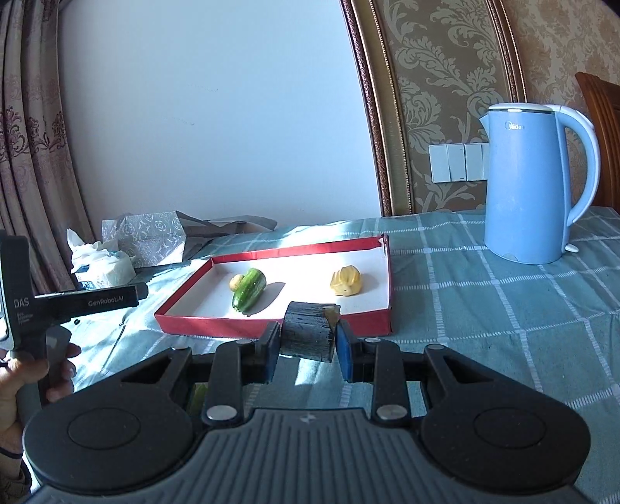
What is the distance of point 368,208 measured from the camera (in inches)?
30.33

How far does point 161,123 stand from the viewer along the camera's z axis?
0.808 metres

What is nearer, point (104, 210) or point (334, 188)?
point (334, 188)

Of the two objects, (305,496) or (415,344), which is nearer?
(305,496)

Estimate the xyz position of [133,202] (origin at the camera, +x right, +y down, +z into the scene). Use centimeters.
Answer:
(-67.9, -21.5, 97.6)

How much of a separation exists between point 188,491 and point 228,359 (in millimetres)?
48

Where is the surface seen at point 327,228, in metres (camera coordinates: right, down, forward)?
(0.045, -0.065, 0.630)

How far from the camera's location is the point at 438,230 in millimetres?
495

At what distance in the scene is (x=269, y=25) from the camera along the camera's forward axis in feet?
1.973

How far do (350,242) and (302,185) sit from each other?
38.4 cm

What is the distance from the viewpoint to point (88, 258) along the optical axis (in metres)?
0.535

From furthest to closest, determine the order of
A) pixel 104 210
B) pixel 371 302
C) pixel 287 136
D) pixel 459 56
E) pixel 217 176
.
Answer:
1. pixel 104 210
2. pixel 217 176
3. pixel 287 136
4. pixel 459 56
5. pixel 371 302

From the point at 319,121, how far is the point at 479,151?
16.20 inches

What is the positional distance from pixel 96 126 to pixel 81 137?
0.131m

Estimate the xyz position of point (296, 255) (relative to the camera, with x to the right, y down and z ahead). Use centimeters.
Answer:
(-1.8, -0.4, 48.5)

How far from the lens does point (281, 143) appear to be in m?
0.752

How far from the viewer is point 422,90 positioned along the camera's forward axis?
537mm

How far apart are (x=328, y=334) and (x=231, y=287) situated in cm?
32.8

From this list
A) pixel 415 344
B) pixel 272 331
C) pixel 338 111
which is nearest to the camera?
pixel 272 331

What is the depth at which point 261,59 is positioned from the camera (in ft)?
2.152

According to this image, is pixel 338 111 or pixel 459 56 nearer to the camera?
pixel 459 56

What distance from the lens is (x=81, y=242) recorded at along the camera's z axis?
1.817 ft

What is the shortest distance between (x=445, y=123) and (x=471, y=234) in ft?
0.923
